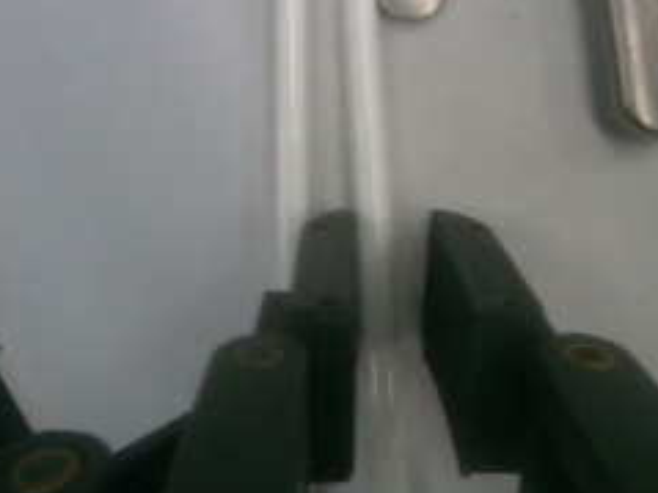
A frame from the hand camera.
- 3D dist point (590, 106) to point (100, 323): 100 mm
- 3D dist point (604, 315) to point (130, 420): 91 mm
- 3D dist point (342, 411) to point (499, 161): 60 mm
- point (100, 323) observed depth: 114 mm
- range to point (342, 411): 71 mm
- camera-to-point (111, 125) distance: 111 mm
